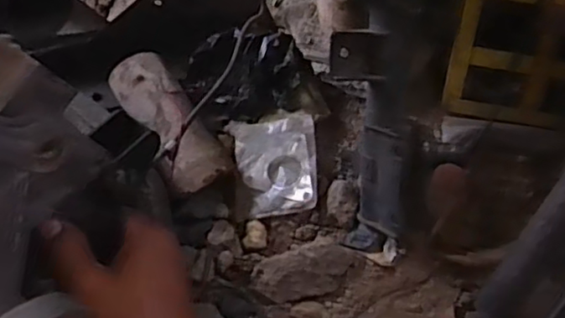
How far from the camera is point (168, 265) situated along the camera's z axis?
343 mm

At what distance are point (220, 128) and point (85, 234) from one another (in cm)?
52.0

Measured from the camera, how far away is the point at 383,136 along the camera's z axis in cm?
68.8

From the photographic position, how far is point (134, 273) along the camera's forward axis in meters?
0.334

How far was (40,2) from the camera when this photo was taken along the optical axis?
426 mm

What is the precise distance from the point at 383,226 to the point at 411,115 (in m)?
0.180

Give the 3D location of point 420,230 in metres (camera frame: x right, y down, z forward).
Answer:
(0.165, 0.084, 0.714)

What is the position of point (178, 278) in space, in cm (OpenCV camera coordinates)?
(-5.5, 6.4, 34.2)

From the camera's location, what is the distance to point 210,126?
34.98 inches

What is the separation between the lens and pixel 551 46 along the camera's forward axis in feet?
2.319

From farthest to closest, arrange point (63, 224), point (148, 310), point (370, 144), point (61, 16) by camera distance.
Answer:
1. point (370, 144)
2. point (61, 16)
3. point (63, 224)
4. point (148, 310)

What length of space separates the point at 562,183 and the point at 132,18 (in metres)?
0.613

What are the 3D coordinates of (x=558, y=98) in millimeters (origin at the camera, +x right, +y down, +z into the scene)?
(358, -78, 751)

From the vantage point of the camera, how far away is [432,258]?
71.1 cm

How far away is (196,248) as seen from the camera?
30.76 inches

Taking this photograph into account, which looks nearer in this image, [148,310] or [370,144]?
[148,310]

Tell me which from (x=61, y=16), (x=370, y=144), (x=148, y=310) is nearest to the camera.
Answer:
(x=148, y=310)

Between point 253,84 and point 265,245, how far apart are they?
9.01 inches

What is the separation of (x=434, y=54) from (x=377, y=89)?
0.541 ft

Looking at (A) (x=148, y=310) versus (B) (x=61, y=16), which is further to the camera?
(B) (x=61, y=16)

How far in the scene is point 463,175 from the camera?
0.730 meters

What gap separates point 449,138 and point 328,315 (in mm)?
274
